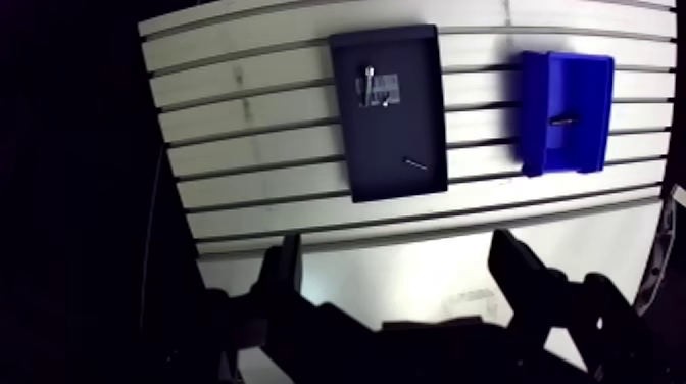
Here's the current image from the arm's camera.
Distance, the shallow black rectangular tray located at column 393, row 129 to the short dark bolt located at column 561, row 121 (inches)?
I get 9.4 in.
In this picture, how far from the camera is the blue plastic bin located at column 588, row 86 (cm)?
About 41.9 cm.
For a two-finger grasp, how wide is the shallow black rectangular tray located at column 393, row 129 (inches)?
5.0 in
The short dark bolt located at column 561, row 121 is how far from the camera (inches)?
I'd say 18.1 in.
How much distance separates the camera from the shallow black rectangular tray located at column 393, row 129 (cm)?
About 48.1 cm.
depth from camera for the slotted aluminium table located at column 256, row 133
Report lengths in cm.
Roughly 49.6 cm.
